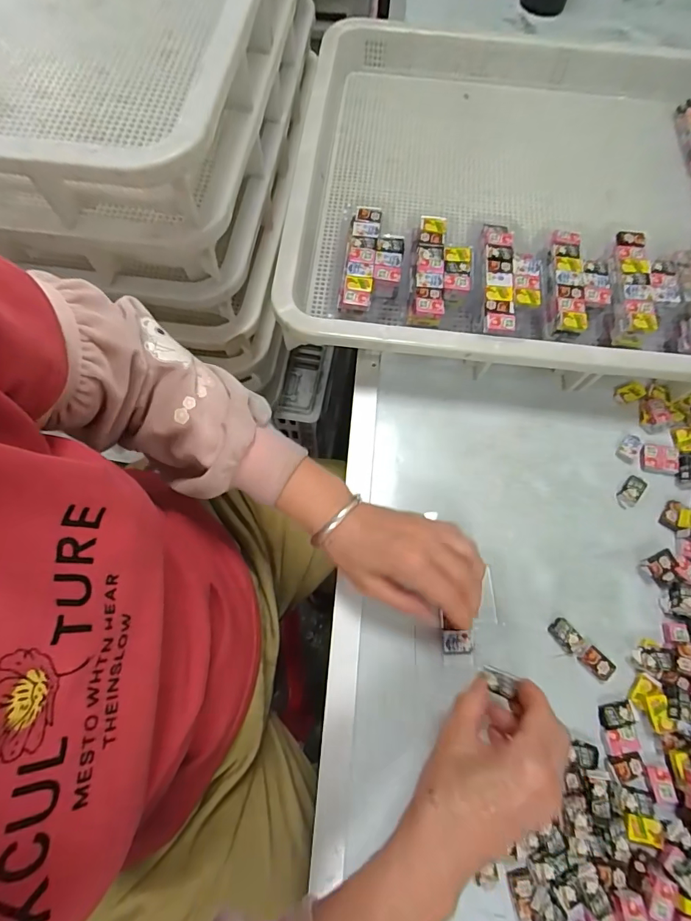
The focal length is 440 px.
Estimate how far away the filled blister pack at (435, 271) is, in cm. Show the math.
Endpoints: (442, 217), (434, 327)
True span ≈ 10.7 cm
Span in the image = √((442 - 434)² + (327 - 217)²) = 110 px
Depth = focal length × true span / span in the image = 440 × 10.7 / 110 = 42.8 cm
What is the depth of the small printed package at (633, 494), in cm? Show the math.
Endpoints: (641, 478), (620, 506)
True span ≈ 3.4 cm
Span in the image = √((641 - 620)² + (506 - 478)²) = 35 px
Depth = focal length × true span / span in the image = 440 × 3.4 / 35 = 42.7 cm
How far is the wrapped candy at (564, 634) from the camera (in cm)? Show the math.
Endpoints: (552, 621), (580, 652)
True span ≈ 3.6 cm
Span in the image = √((580 - 552)² + (652 - 621)²) = 42 px
Depth = focal length × true span / span in the image = 440 × 3.6 / 42 = 37.7 cm
